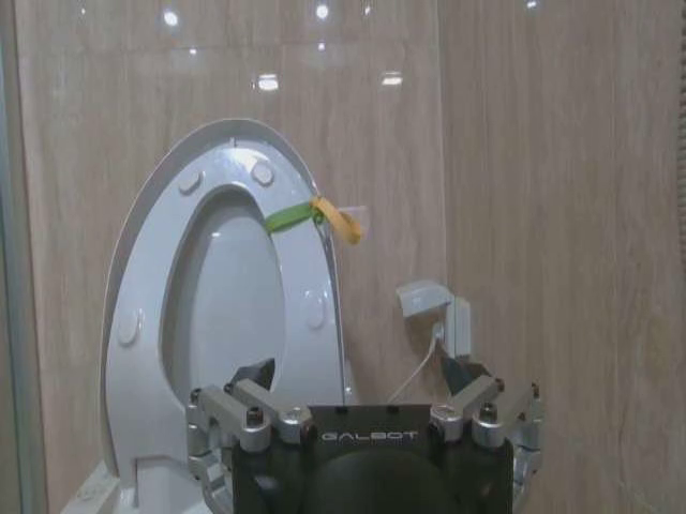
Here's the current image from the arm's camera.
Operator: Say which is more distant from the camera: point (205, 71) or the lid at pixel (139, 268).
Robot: The more distant is point (205, 71).
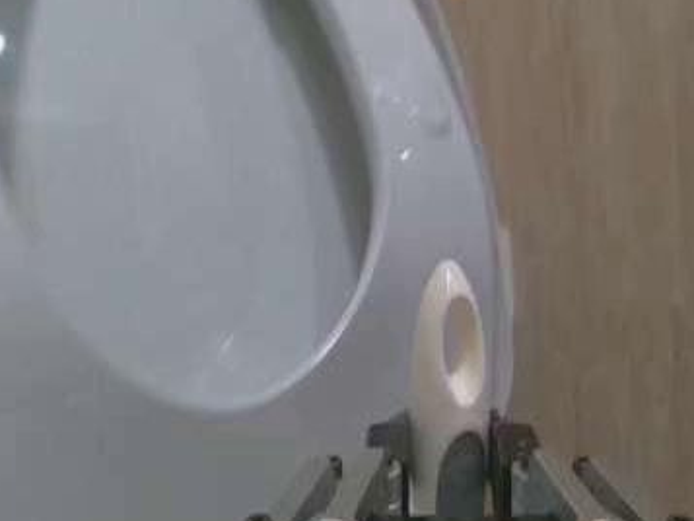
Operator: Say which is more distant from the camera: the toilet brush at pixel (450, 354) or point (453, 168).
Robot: The more distant is point (453, 168).
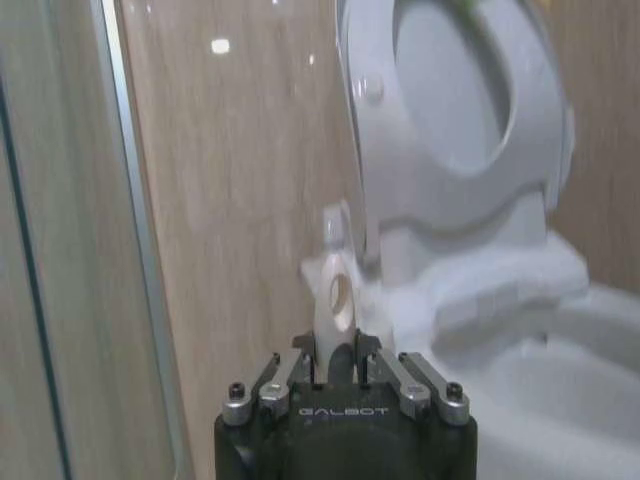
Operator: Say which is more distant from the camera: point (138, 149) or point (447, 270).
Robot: The more distant is point (138, 149).
